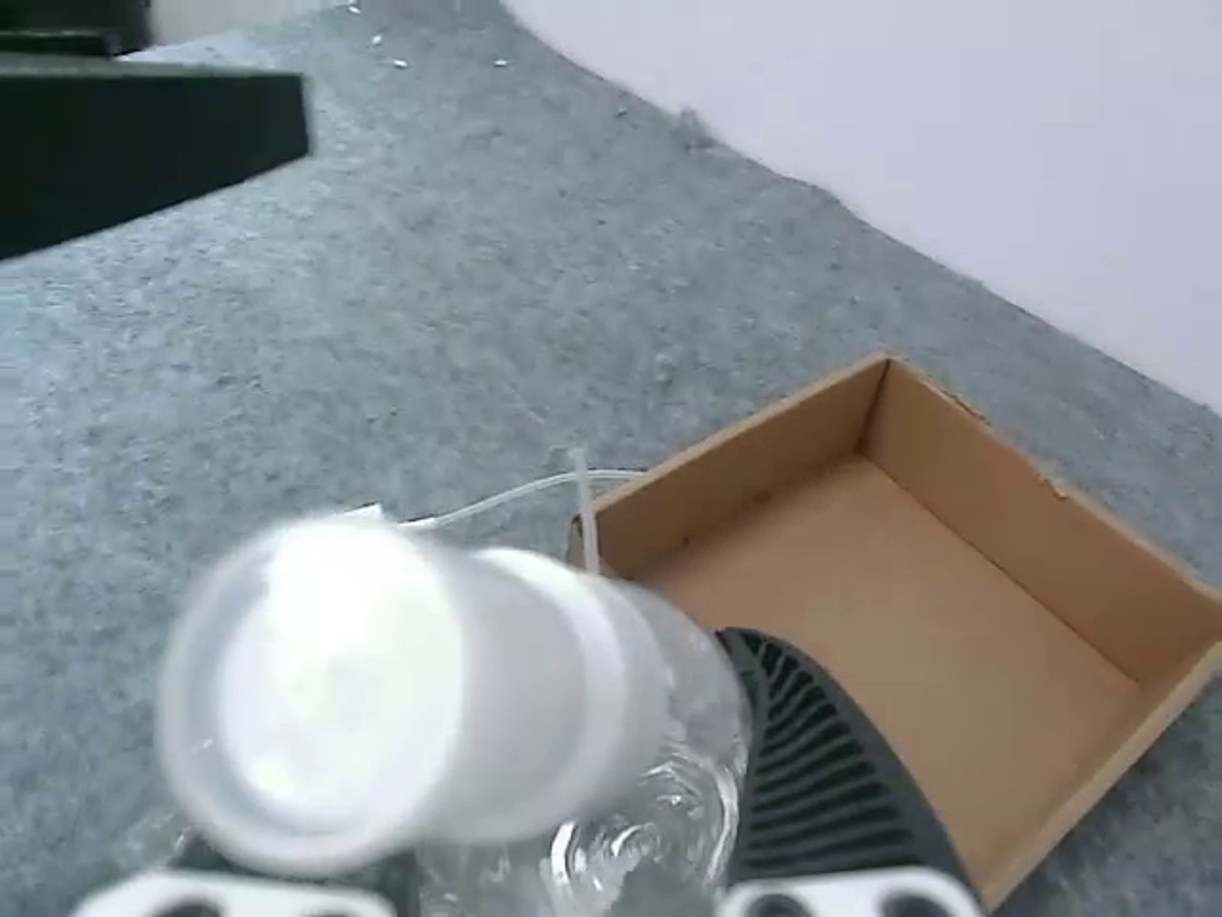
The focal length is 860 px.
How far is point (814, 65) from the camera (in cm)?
48.4
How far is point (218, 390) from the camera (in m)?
0.364
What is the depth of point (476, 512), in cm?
33.4
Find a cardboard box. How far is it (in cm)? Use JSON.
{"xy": [755, 480], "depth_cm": 33.9}
